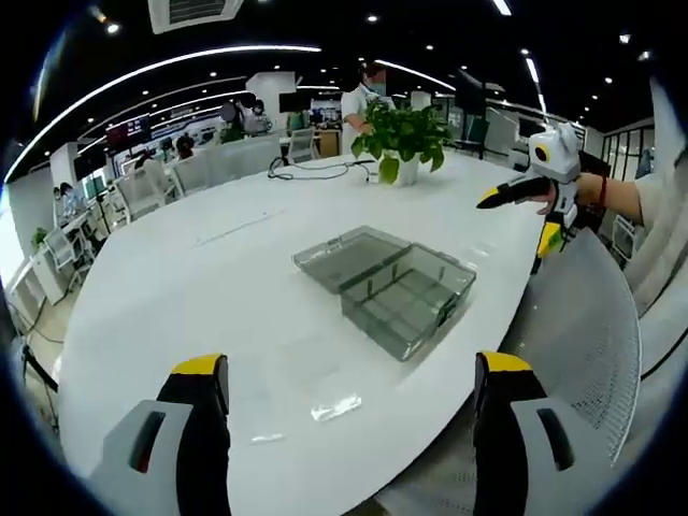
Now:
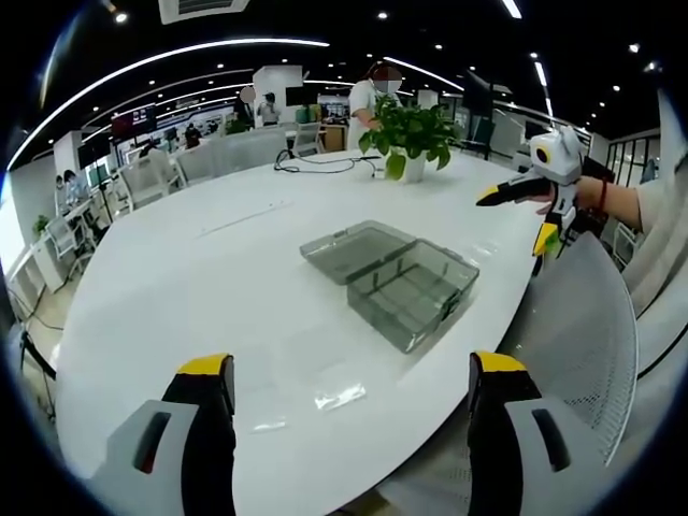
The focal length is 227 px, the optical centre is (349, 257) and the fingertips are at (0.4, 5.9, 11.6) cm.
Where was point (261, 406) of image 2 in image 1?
[256, 416]
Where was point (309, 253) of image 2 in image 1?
[302, 261]
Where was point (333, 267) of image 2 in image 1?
[327, 275]
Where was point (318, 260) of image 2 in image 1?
[312, 269]
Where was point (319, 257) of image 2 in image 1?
[313, 265]
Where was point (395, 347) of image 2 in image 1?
[390, 355]
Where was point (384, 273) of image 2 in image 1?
[378, 280]
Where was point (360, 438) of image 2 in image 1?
[357, 447]
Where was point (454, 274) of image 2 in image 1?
[450, 278]
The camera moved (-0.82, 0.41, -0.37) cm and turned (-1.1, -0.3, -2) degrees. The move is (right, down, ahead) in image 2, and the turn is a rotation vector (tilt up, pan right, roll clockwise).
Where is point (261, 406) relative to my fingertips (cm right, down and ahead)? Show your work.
In image 1: (256, 416)
Lens distortion: too large to triangulate
Depth by eye ~ 18.1 cm
Right of the camera ~ -9.0 cm
Down from the camera ~ 15.1 cm
From the fingertips = (right, down, depth) - fingertips = (-9.0, 15.1, 18.1) - (0.4, 5.9, 11.6) = (-9.4, 9.2, 6.5) cm
Would the fingertips close on that exact spot? no
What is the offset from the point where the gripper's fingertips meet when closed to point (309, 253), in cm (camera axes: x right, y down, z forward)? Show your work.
In image 1: (302, 261)
Lens distortion: small
Without the rotation = (302, 261) rotated by (1.1, 0.3, 2) degrees = (303, 255)
Parallax in x = 303 - 309 = -6 px, too small to triangulate
Depth by eye ~ 35.2 cm
Right of the camera ~ -6.4 cm
Down from the camera ~ -0.6 cm
From the fingertips = (right, down, depth) - fingertips = (-6.4, -0.6, 35.2) - (0.4, 5.9, 11.6) = (-6.8, -6.5, 23.6) cm
Would the fingertips close on that exact spot? no
